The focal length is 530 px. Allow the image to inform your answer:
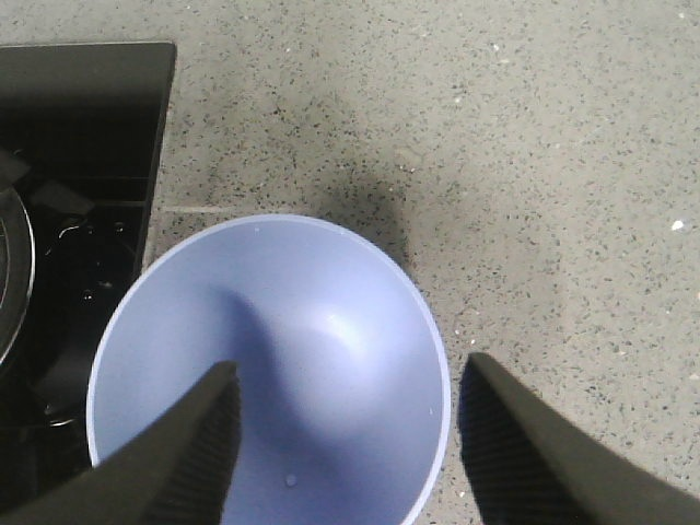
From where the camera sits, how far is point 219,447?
96 millimetres

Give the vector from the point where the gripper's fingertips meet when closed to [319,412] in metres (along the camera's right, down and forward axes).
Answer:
(-0.018, 0.050, 0.156)

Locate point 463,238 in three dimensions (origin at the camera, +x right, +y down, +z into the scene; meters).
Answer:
(0.060, -0.007, 0.297)

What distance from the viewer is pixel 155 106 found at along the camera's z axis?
342mm

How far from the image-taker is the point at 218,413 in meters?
0.095

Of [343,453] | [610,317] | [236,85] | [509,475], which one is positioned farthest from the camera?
[236,85]

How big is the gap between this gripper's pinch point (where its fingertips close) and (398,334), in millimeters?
136

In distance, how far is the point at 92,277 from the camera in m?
0.316

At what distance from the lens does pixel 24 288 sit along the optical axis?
313mm

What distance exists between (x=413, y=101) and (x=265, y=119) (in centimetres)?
9.3

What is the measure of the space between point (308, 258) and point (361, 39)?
0.158m

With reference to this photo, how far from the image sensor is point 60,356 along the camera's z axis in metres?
0.305

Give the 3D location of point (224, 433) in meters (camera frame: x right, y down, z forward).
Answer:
(-0.024, 0.034, 0.100)

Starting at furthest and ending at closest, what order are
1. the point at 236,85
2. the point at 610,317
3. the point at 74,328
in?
the point at 236,85 > the point at 74,328 > the point at 610,317

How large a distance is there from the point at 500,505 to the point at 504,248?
212 millimetres

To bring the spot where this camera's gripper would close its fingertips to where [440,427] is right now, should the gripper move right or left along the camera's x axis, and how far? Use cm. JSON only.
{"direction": "right", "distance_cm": 3.2}

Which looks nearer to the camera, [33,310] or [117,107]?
[33,310]

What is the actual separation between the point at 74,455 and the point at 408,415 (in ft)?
0.608

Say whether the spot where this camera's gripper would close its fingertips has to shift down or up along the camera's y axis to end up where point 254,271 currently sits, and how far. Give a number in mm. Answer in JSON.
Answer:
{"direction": "up", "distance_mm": 21}

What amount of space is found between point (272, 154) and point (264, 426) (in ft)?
0.515

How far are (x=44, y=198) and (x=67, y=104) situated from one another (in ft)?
0.214

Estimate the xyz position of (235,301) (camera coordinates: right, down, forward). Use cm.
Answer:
(-6.2, 2.6, 28.1)

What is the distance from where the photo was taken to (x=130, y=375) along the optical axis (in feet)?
0.788

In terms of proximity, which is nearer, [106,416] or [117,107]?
[106,416]

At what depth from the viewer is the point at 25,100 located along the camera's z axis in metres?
0.356

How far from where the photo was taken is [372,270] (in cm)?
23.9

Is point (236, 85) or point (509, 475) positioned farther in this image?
point (236, 85)
